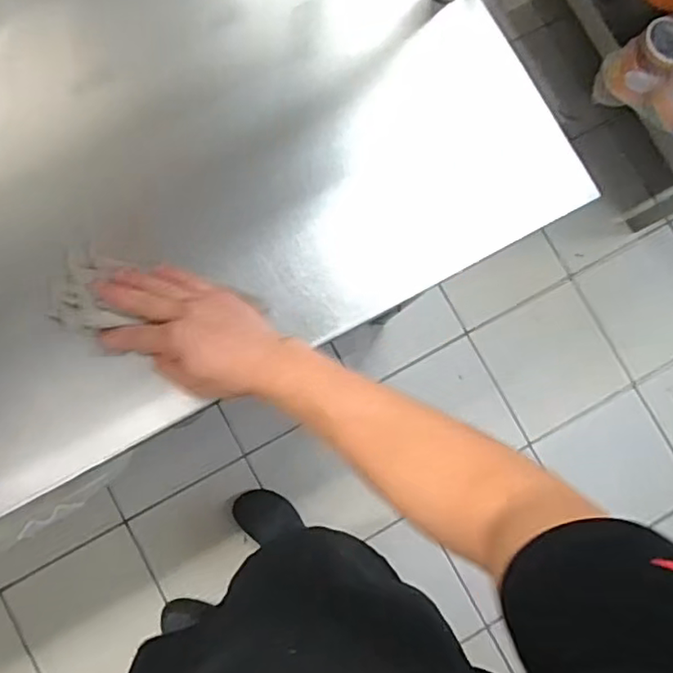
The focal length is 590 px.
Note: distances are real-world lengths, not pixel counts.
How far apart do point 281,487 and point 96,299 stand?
3.074 feet

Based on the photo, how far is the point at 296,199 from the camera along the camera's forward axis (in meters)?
0.57

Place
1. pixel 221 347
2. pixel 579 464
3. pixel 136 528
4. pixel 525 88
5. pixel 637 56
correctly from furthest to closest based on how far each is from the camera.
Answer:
pixel 579 464 → pixel 136 528 → pixel 637 56 → pixel 525 88 → pixel 221 347

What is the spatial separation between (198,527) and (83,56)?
106.0cm

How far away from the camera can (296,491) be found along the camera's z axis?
1.36 m

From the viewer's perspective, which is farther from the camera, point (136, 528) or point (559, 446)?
point (559, 446)

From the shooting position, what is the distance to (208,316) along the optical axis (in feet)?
1.62

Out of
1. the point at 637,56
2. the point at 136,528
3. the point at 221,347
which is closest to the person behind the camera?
the point at 221,347

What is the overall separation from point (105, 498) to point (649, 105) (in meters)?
1.45

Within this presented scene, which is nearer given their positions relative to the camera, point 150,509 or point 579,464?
point 150,509

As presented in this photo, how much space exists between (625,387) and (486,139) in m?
1.10

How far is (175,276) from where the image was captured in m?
0.53

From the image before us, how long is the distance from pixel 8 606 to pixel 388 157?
1.28 meters

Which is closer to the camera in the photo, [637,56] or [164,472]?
[637,56]

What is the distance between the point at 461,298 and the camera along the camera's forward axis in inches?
59.89

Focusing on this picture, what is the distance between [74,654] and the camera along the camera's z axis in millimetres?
1271

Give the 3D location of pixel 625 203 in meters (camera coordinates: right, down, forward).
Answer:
(0.815, -0.377, 1.749)

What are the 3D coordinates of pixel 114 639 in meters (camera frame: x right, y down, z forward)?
(-0.502, 0.682, 1.284)

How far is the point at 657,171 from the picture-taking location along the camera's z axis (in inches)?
64.49

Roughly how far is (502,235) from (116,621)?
1209 mm

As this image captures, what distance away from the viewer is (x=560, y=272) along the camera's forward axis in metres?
1.52

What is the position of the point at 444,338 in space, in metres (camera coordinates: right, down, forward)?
(0.260, 0.005, 1.476)

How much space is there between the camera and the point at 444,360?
1491 millimetres
